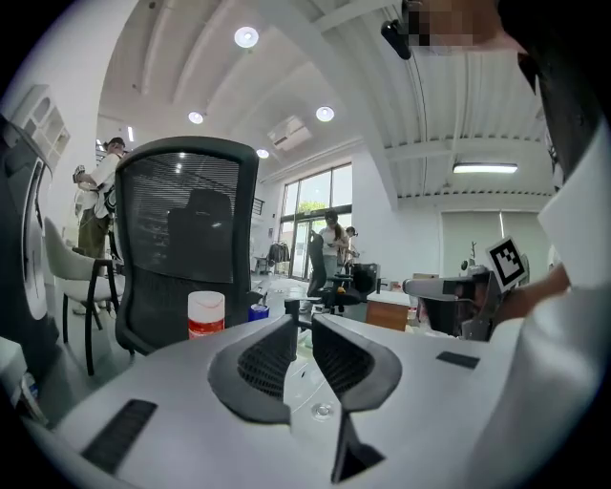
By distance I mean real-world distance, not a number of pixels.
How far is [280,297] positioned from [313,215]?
10.981 feet

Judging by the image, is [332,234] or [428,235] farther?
[428,235]

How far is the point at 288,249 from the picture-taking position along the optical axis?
18.086ft

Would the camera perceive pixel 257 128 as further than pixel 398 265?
Yes

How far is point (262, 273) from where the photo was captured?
18.213 ft

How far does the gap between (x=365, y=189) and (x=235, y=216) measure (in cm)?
444.4

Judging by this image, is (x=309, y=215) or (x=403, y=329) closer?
(x=403, y=329)

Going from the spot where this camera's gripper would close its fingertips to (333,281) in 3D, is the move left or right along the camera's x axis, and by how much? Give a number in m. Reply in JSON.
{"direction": "right", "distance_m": 0.295}

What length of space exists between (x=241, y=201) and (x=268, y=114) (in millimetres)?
5424

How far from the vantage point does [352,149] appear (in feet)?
14.031

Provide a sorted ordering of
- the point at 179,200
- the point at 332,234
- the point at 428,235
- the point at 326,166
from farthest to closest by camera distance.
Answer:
1. the point at 326,166
2. the point at 428,235
3. the point at 332,234
4. the point at 179,200

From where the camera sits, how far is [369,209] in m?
3.769

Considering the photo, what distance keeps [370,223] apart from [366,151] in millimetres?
2464

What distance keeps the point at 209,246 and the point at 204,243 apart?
1.4 cm

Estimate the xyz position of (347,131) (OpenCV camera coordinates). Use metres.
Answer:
(1.469, -3.704, 3.851)

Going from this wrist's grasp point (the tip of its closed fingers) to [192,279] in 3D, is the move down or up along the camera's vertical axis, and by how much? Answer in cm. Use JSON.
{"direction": "down", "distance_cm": 3.5}

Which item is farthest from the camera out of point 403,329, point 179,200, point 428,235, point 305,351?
point 428,235

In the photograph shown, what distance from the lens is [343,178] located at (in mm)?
4692

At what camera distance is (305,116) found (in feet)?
11.618

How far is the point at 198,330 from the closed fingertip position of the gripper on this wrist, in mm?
180

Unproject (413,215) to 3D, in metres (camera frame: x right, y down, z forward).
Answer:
(2.825, -0.758, 3.067)

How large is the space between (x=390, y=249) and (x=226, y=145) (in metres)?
3.923

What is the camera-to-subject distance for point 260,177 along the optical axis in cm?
626.6

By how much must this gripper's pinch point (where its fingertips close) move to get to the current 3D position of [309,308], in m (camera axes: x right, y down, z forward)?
(0.111, 0.884, 1.909)

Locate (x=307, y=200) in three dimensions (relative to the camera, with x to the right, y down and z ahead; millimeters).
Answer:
(241, -1774, 5491)

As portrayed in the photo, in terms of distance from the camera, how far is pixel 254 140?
188.69 inches

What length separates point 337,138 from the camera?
418.1 centimetres
